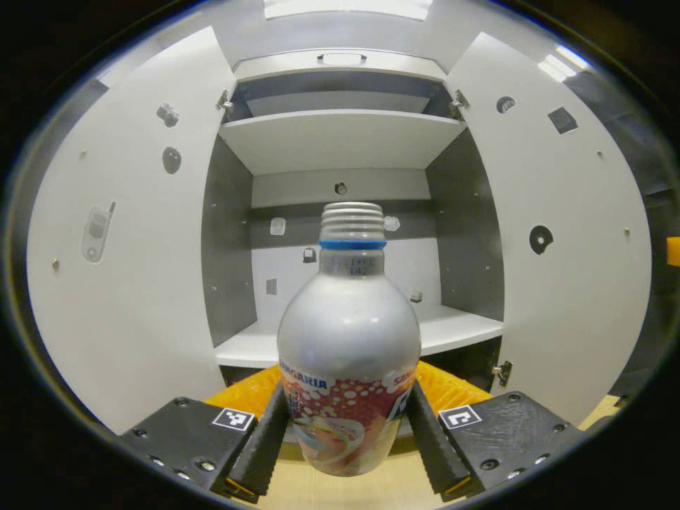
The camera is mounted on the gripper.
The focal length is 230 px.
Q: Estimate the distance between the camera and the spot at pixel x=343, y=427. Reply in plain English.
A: Relative to the camera, the spot at pixel x=343, y=427 sits at a depth of 69 millimetres.
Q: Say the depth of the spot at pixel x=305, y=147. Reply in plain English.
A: The spot at pixel x=305, y=147 has a depth from the camera of 439 millimetres.
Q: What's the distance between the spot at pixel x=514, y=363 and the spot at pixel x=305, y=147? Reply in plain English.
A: The actual distance between the spot at pixel x=514, y=363 and the spot at pixel x=305, y=147 is close to 604 millimetres.
